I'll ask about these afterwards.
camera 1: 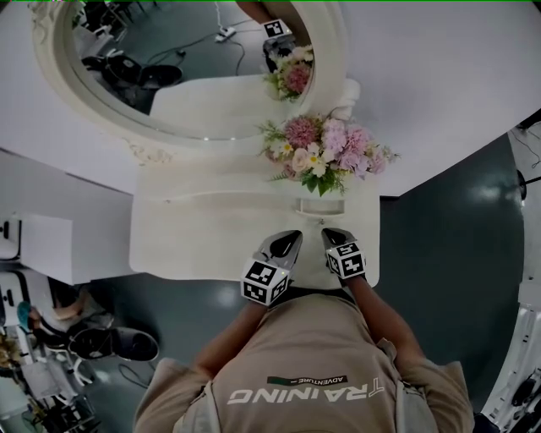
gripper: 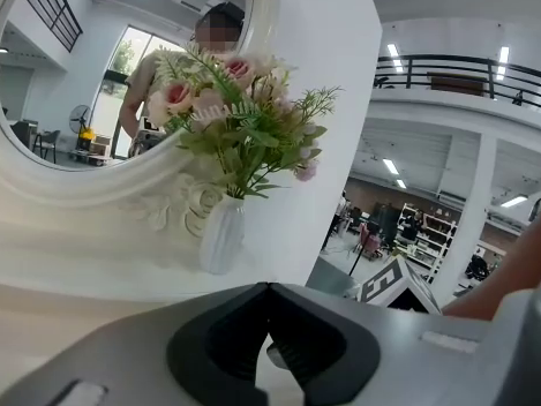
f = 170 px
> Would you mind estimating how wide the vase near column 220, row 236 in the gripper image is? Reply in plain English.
The estimated width of the vase near column 220, row 236 in the gripper image is 2.3 in.
